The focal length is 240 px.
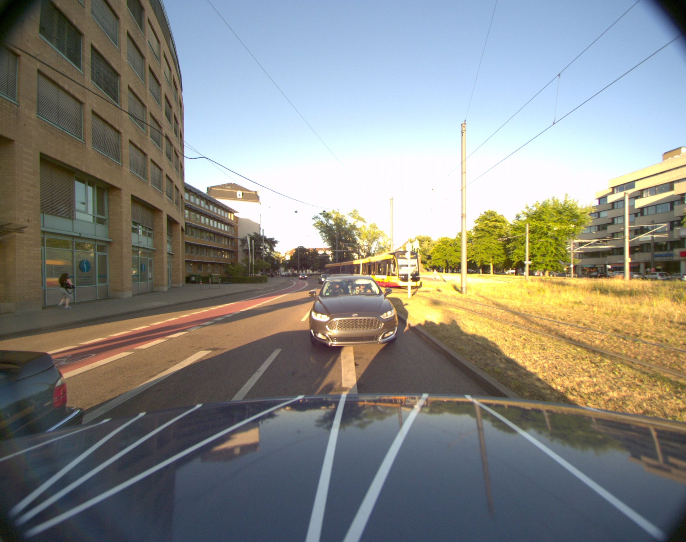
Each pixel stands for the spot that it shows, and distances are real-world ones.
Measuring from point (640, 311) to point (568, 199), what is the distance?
49.2 metres

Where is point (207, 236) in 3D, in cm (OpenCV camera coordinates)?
(-2711, -740, 4766)

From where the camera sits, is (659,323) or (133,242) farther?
(133,242)

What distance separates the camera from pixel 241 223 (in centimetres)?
6227

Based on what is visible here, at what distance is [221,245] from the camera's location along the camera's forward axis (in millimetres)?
51924

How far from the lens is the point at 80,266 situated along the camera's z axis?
1290cm

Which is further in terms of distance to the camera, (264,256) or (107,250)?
(264,256)

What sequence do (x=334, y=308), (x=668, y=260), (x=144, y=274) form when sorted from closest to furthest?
(x=334, y=308) → (x=144, y=274) → (x=668, y=260)

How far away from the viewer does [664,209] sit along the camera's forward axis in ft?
173

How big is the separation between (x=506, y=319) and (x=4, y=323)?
17400mm

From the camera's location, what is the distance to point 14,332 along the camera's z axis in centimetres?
733

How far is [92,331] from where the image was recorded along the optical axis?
7.91 metres

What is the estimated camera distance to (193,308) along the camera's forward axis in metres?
13.0

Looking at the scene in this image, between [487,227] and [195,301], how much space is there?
2415 inches

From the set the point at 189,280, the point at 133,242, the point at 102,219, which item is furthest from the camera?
the point at 189,280

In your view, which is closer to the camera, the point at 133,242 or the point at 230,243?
the point at 133,242

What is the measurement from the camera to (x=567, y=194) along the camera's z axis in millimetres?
45938

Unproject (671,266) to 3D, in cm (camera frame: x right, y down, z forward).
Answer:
(7058, -155, 5194)

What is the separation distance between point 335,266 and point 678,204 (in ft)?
206

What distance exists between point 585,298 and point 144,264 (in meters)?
31.3

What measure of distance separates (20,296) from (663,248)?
93.7m

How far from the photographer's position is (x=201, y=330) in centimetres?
744

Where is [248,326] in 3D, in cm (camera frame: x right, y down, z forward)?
(-313, 172, 788)
